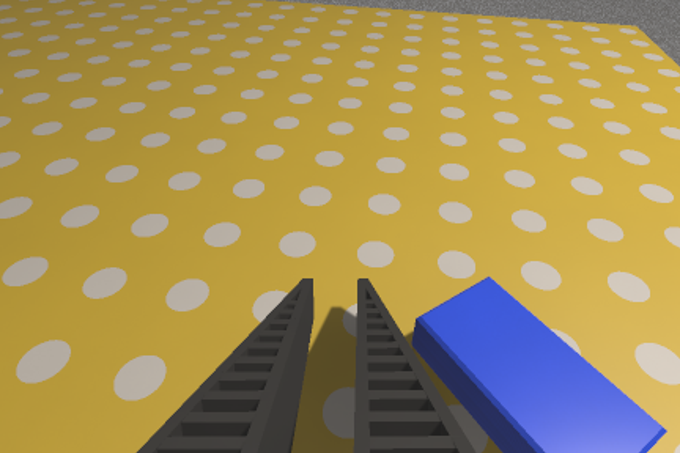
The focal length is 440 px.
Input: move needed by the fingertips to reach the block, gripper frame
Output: 0.060 m right, 0.011 m down and 0.041 m back.
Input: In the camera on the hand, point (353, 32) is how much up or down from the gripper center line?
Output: 0.125 m up.
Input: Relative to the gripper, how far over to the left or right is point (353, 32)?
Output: 0.002 m right.
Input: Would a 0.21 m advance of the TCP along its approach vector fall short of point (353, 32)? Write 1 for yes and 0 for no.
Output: 1
